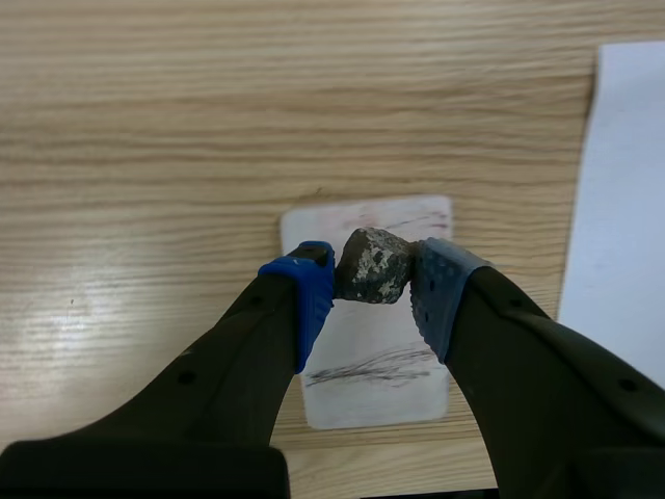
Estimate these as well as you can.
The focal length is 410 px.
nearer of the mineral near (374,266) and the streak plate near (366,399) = mineral
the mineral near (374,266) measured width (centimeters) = 2.2
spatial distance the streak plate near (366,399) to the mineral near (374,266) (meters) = 0.077
